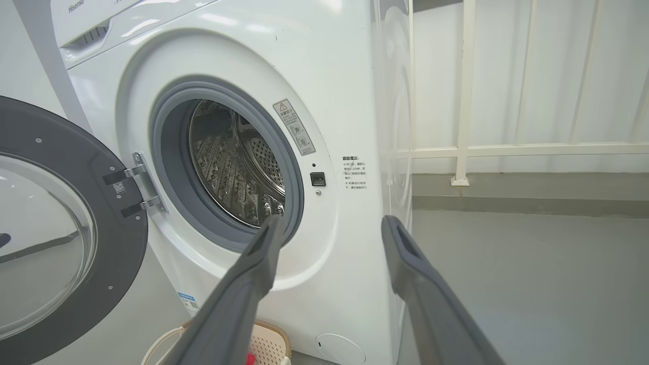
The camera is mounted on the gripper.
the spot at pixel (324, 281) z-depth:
0.410 m
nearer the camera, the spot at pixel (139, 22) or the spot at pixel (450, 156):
the spot at pixel (139, 22)
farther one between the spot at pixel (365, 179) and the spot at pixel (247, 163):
the spot at pixel (247, 163)
